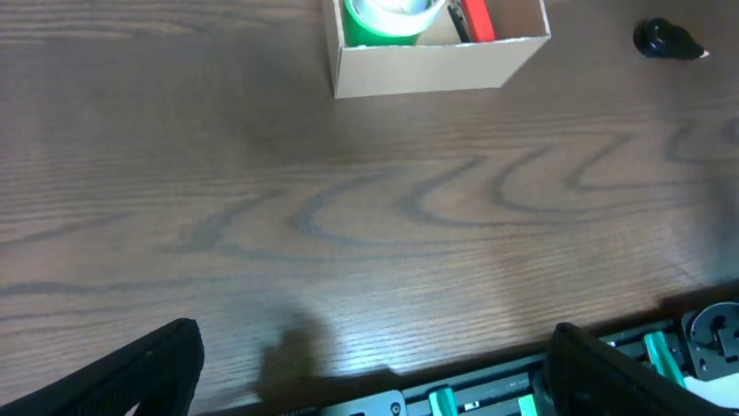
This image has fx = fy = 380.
Q1. Describe the move, relative to the hand, that would put the fingertips at the box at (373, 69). Measure in cm.
A1. 0.0 right, 3.5 up and 29.2 forward

Q2. Check whether the end effector's approach axis comes within 4.5 centimeters of the tape roll. Write 1 for yes and 0 for no.
A2. 0

Q3. How far into the scene is the tape roll, counting from the camera (cm)? Number only.
A3. 30.9

